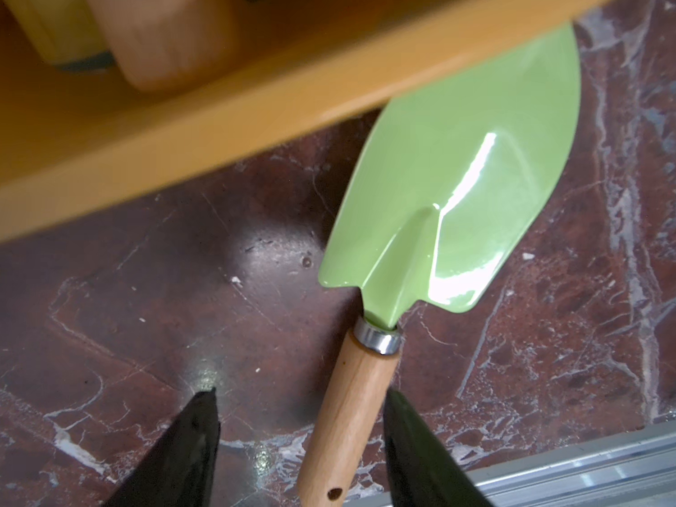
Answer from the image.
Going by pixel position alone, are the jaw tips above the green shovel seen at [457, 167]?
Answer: no
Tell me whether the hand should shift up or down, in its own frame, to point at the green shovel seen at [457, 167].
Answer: up
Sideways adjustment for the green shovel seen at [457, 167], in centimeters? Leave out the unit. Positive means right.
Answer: +5.3
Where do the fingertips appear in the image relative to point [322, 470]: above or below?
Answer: above
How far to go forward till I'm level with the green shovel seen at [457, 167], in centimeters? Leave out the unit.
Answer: 3.6
